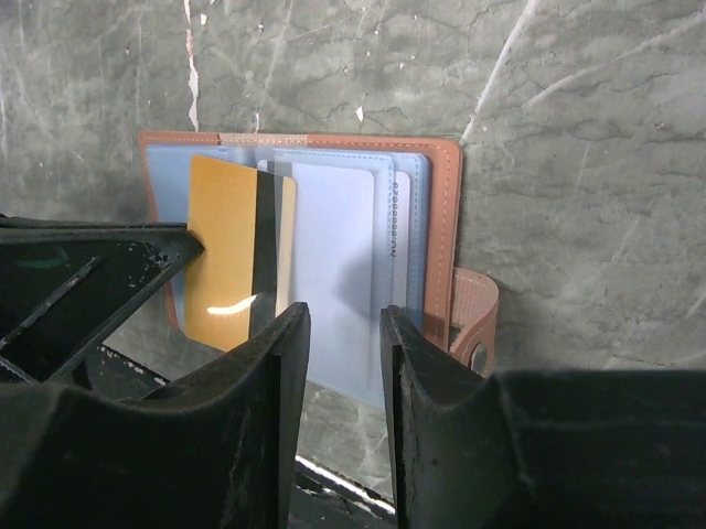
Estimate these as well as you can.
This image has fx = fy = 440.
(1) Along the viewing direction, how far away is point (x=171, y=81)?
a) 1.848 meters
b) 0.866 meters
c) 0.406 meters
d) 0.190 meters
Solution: d
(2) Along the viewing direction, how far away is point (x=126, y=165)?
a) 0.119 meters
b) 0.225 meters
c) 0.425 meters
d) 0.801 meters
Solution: b
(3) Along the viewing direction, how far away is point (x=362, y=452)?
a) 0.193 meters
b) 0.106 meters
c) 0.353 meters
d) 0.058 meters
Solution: a
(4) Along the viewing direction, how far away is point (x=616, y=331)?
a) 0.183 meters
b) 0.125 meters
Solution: b
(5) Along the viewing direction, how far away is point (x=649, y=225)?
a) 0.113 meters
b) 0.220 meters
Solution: a
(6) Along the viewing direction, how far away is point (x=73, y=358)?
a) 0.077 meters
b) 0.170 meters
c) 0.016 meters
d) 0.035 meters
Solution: b
